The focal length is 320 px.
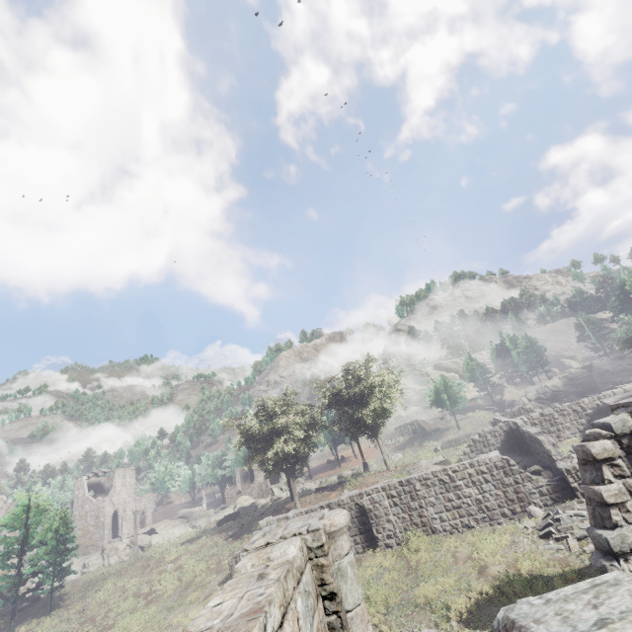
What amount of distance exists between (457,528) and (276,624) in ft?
58.3

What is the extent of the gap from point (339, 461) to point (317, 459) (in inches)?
772

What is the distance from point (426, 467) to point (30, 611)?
38.0 meters

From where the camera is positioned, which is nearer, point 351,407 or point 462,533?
point 462,533

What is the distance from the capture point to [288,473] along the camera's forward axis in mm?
28625

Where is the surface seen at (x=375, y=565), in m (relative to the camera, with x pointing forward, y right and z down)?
(15.92, 3.01, 12.56)

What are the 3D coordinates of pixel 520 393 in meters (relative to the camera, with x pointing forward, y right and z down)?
(53.81, 34.89, 13.20)

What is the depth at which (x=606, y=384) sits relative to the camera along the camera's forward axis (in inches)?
1666

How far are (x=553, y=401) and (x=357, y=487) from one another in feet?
122

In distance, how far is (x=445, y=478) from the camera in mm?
17109

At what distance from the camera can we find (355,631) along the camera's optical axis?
14.7ft

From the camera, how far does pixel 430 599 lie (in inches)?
478

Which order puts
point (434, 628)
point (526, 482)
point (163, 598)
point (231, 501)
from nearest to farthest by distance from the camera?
point (434, 628)
point (526, 482)
point (163, 598)
point (231, 501)

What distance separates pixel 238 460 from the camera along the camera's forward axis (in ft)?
217

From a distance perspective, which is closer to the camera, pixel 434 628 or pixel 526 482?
pixel 434 628

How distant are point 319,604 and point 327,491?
95.7 ft

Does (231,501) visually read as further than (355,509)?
Yes

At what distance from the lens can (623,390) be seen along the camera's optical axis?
22750 mm

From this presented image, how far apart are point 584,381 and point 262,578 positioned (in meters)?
56.8

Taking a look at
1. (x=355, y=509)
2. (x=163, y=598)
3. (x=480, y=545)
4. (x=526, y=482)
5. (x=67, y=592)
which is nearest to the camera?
(x=480, y=545)

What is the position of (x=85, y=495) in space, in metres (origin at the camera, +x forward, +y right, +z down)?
(49.38, -36.03, 28.00)

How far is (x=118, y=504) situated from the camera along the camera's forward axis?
50125 millimetres

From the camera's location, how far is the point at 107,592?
25969 mm
